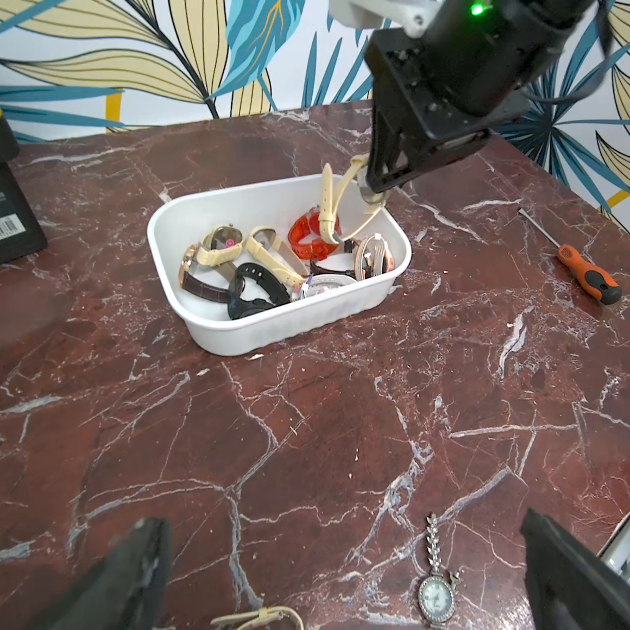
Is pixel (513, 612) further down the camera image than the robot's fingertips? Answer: yes
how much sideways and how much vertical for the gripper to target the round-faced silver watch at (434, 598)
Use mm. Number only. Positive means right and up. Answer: 64, -196
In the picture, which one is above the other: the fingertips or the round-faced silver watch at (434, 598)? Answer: the fingertips
